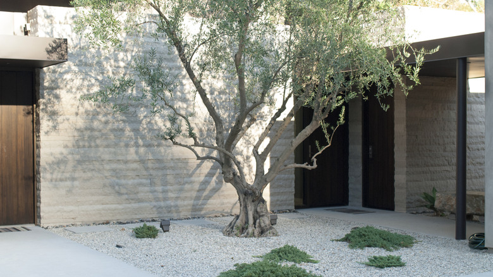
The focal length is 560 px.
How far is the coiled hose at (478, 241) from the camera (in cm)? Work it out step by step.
Edges: (468, 241), (484, 241)
Physical span ≈ 20.4 cm
Apparent span = 484 - 468 = 16 px
Distance from the camera = focal length * physical span / apparent span = 560 * 20.4 / 16 = 714.0 cm
